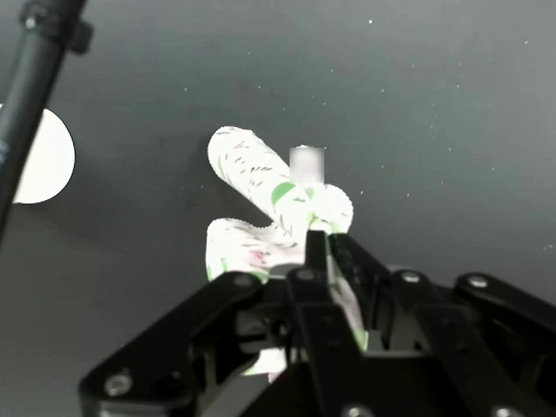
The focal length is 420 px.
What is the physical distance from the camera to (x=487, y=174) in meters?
0.424

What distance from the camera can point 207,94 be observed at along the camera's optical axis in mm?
377

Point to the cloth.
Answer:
[243,165]

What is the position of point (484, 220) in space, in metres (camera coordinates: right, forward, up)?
(0.204, 0.435, -0.012)

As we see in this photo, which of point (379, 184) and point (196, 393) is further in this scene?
point (379, 184)

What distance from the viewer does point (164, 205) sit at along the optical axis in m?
0.396

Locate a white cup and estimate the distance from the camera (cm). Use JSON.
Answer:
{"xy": [52, 157], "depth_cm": 36.9}

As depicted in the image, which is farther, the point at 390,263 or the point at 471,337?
the point at 390,263

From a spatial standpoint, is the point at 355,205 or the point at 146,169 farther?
the point at 355,205

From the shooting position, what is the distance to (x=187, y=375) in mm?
90

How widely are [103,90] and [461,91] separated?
323 millimetres

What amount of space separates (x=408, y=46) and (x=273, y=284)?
1.083ft

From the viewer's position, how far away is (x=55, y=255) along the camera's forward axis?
39.5 cm

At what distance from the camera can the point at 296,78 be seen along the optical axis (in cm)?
38.3

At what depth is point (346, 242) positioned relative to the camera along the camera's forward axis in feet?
0.553

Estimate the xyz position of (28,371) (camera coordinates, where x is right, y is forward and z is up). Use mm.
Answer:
(-255, 421, -167)

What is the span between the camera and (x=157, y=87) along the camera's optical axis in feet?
1.218

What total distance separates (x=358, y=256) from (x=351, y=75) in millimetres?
273

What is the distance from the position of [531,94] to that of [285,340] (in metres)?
0.400
